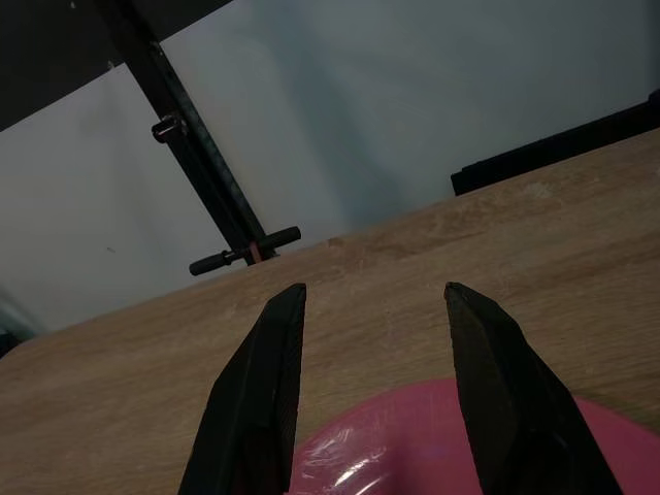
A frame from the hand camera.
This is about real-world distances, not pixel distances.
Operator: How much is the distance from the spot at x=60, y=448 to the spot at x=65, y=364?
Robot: 16.0 centimetres
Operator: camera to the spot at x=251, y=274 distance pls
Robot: 46.3 centimetres
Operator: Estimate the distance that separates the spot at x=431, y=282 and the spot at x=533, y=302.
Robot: 7.7 centimetres
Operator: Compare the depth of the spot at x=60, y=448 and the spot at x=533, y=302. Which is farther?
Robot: the spot at x=60, y=448
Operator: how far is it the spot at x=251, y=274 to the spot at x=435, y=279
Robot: 22.9 centimetres
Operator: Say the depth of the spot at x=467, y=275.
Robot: 29.1 centimetres
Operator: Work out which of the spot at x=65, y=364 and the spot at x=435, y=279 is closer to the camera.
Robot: the spot at x=435, y=279
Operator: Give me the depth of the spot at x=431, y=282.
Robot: 30.4 centimetres
